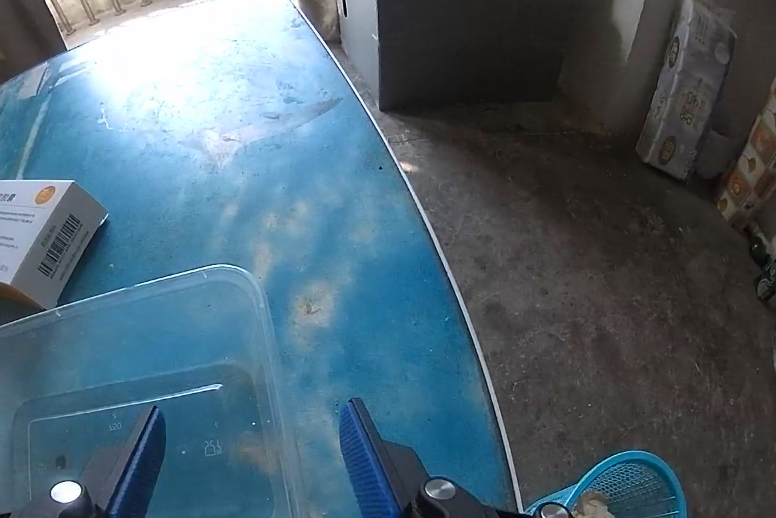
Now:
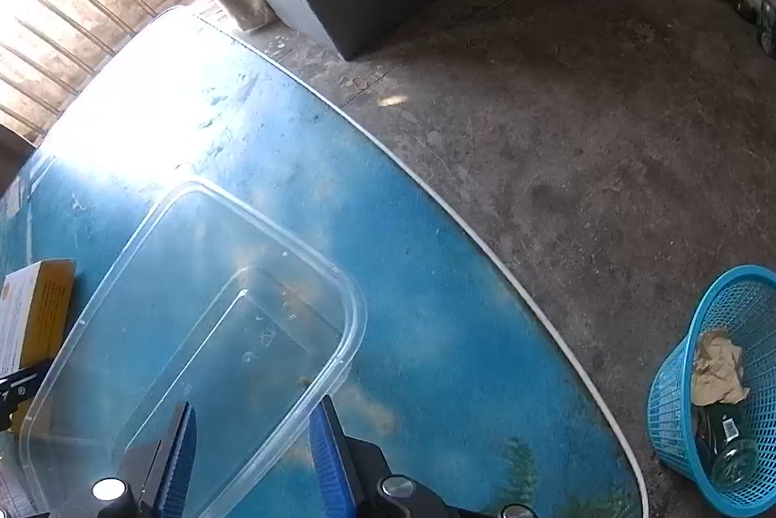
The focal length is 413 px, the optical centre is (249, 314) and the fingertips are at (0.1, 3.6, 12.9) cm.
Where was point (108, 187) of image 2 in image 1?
[144, 121]
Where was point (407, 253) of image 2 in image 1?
[415, 325]
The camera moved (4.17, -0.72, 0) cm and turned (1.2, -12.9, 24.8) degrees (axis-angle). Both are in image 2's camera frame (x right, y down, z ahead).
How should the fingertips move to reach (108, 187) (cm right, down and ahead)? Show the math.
Match in image 1: (144, 121)
Lens distortion: too large to triangulate
Estimated depth ≈ 29.3 cm
Right of the camera ≈ -10.9 cm
Down from the camera ≈ -9.7 cm
From the fingertips = (right, down, depth) - fingertips = (-10.9, -9.7, 29.3) - (0.1, 3.6, 12.9) = (-11.0, -13.3, 16.4) cm
Between the fingers? no
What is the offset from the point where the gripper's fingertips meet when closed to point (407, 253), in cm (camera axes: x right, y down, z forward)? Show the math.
Match in image 1: (415, 325)
Lens distortion: small
With the camera's turn undone = (415, 325) rotated by (-1.2, 12.9, -24.8) degrees = (522, 234)
Disparity in x = 522 - 407 = 115 px
Pixels from centre = 522 - 249 = 273 px
Depth = (focal length × move right - pixels from centre × move ahead) / disparity = (413 × 4.17 - 273 × 0) / 115 = (1722.21 - 0) / 115 = 1722.21 / 115 = 15.0 cm
Right of the camera ≈ 6.1 cm
Down from the camera ≈ -2.3 cm
From the fingertips = (right, down, depth) - fingertips = (6.1, -2.3, 15.0) - (0.1, 3.6, 12.9) = (6.0, -5.9, 2.1) cm
Between the fingers? no
